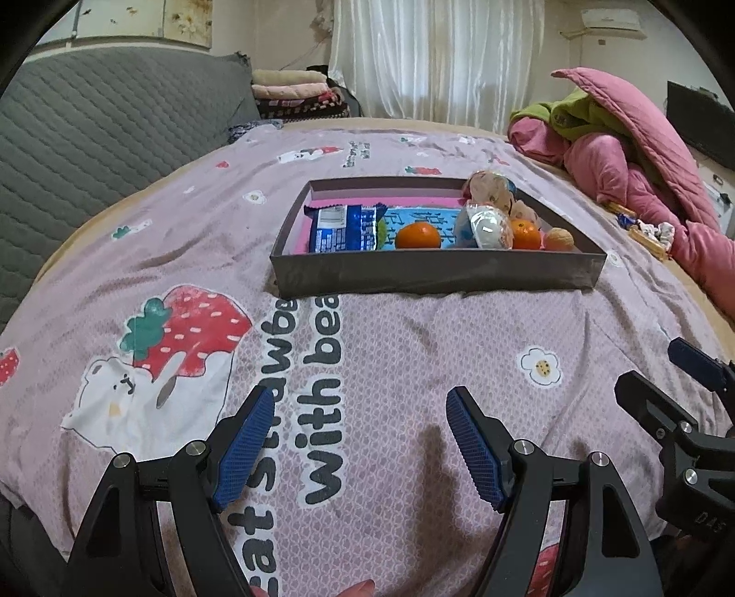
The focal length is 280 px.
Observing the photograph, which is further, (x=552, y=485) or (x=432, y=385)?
(x=432, y=385)

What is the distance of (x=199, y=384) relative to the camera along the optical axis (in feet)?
0.463

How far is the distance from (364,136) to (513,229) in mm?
701

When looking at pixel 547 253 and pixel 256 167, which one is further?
pixel 256 167

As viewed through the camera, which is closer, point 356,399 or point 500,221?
point 356,399

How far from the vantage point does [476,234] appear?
19.5cm

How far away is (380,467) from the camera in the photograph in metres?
0.116

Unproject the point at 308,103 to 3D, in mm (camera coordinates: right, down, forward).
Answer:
(-366, -1404, 1471)

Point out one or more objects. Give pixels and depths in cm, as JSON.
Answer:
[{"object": "grey tray", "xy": [435, 275], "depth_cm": 20.0}, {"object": "bedspread", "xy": [413, 349], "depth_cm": 17.0}]

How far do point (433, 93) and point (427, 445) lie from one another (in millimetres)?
2989

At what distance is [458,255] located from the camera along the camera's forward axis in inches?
7.47

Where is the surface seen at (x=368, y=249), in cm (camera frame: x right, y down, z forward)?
(0.3, -4.5, 19.4)

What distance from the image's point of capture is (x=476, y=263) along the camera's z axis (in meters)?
0.195

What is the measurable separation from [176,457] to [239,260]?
0.227 m

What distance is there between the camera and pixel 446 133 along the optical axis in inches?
31.58

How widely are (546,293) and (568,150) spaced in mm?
806

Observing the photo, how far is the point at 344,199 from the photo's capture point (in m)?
0.359

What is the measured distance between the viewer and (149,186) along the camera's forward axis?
1.807 feet
